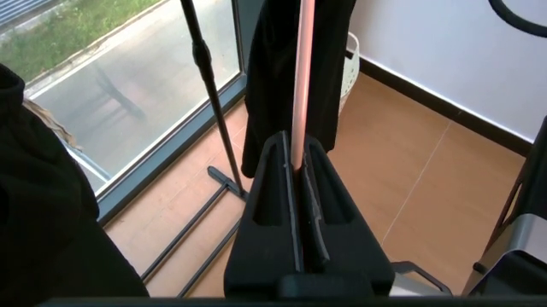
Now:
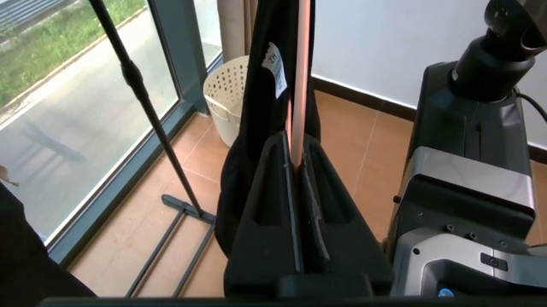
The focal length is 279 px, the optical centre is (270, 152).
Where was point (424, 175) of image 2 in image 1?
[526, 253]
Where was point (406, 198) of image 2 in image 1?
[494, 272]
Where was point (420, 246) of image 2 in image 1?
out of view
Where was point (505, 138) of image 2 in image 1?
out of view
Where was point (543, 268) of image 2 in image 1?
out of view
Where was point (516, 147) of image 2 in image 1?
out of view
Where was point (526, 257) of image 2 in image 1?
out of view
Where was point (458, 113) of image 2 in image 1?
out of view
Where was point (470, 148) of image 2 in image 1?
out of view
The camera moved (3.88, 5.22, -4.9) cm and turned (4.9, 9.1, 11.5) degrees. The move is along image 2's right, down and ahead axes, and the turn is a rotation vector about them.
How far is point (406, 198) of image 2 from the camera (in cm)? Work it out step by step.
Same point in image 1: (494, 272)
Lens distortion: small
With the camera's turn undone = (494, 272) rotated by (-4.9, -9.1, -11.5) degrees = (454, 246)
Disparity in x = 454 - 406 = 48 px
Pixels from centre = 454 - 270 = 184 px
Depth = (focal length * move right - pixels from centre * move ahead) / disparity = (279 * 3.88 - 184 * (-4.9)) / 48 = (1082.52 - (-901.6)) / 48 = 1984.12 / 48 = 41.3 cm
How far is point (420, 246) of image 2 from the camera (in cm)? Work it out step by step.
Same point in image 1: out of view, so can't triangulate
Depth ≈ 34.8 cm
